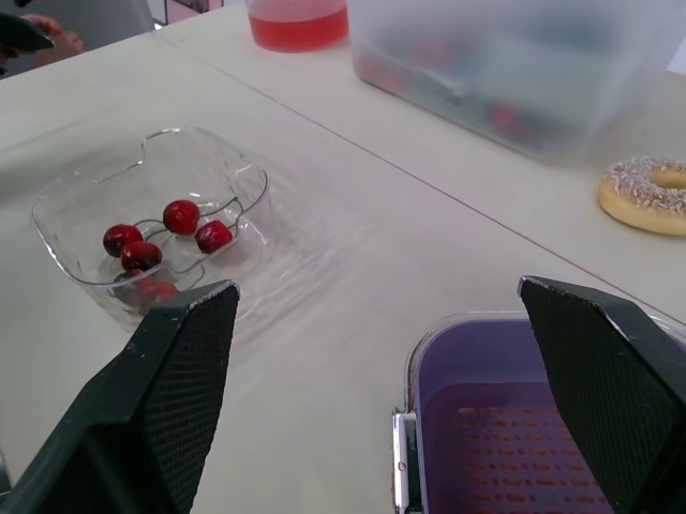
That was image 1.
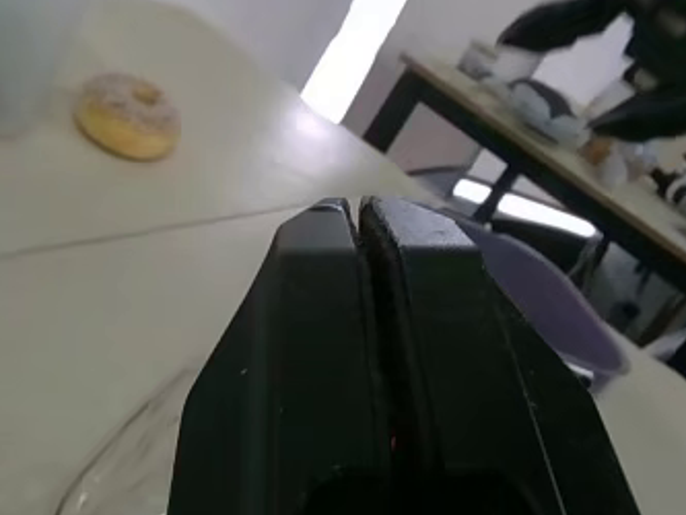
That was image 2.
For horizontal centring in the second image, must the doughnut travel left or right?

right

